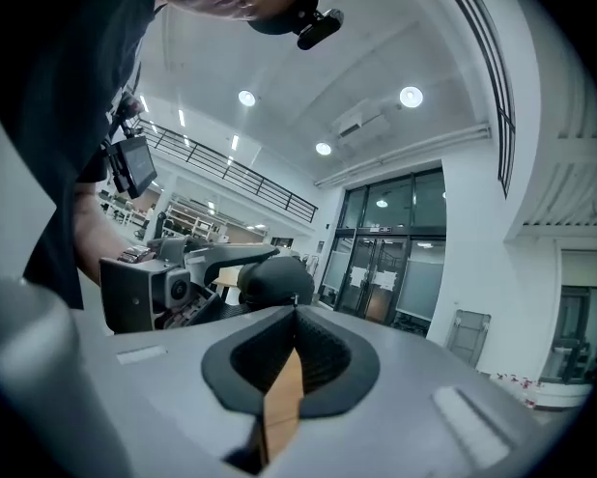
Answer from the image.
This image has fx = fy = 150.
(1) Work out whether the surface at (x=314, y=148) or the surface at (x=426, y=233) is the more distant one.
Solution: My answer is the surface at (x=314, y=148).
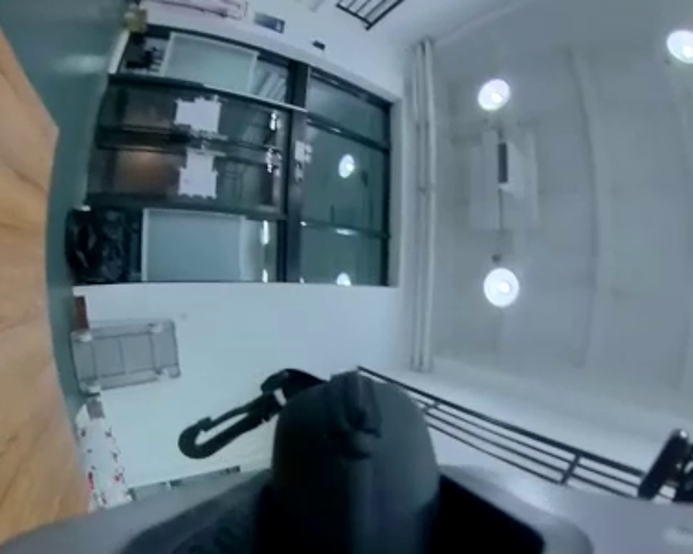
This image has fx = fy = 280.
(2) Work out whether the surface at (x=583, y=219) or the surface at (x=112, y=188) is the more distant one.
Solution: My answer is the surface at (x=583, y=219).
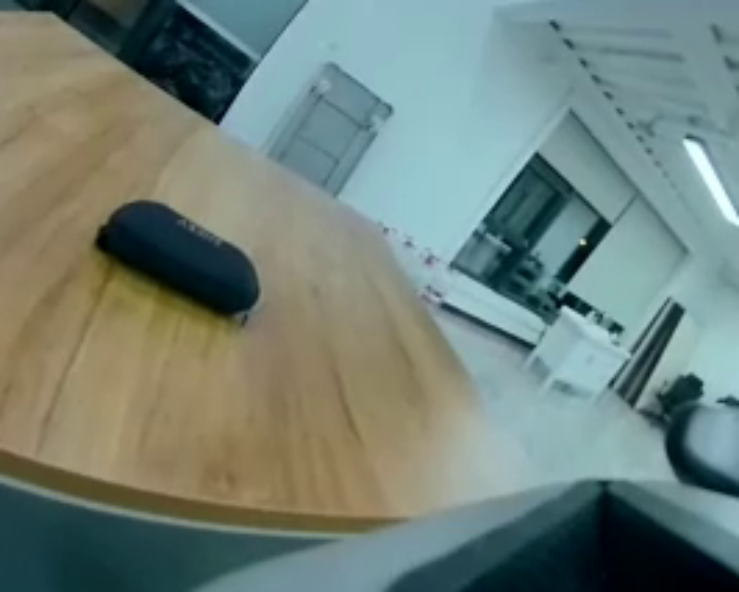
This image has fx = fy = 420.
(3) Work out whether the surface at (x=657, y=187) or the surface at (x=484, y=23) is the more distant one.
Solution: My answer is the surface at (x=657, y=187).
